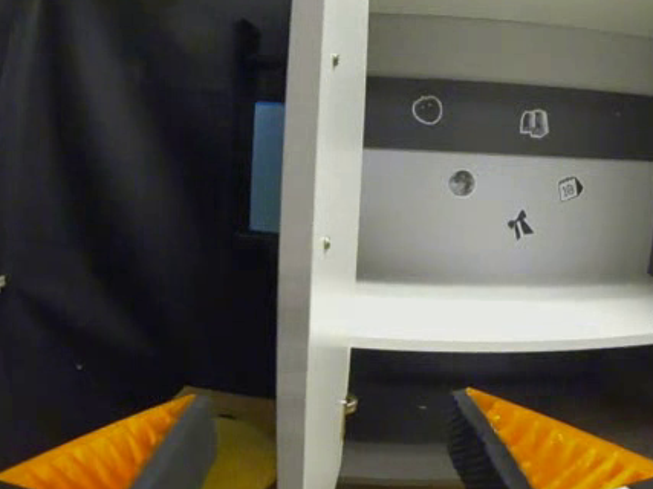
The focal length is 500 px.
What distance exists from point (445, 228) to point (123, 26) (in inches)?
30.19

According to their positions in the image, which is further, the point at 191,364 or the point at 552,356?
the point at 191,364

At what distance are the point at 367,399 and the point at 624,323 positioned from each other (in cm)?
37.8

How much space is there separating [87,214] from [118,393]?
47.1cm

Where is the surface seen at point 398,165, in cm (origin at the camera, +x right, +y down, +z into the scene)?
(10.6, -13.0, 70.4)

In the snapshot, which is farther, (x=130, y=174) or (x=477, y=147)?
(x=130, y=174)

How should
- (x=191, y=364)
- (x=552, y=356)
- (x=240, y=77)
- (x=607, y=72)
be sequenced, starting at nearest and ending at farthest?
(x=607, y=72)
(x=552, y=356)
(x=240, y=77)
(x=191, y=364)

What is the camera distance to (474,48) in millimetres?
654

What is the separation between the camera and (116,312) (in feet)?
3.17

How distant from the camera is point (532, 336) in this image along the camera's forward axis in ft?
1.54

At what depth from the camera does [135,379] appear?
99.9cm

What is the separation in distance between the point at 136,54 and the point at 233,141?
291 millimetres

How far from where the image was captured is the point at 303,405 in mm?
226

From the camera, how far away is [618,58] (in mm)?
631

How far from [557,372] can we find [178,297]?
724 mm

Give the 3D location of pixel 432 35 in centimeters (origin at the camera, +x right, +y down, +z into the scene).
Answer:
(16.0, -35.0, 65.6)

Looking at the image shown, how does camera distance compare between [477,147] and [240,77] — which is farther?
[240,77]

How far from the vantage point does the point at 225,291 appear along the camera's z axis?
94.8 centimetres

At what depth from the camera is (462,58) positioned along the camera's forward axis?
65.9 cm

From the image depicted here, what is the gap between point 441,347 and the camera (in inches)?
18.20

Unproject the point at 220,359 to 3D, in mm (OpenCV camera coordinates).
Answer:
(-217, 278, 982)

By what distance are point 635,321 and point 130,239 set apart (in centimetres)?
87.9

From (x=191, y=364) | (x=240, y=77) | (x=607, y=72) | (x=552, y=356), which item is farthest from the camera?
(x=191, y=364)
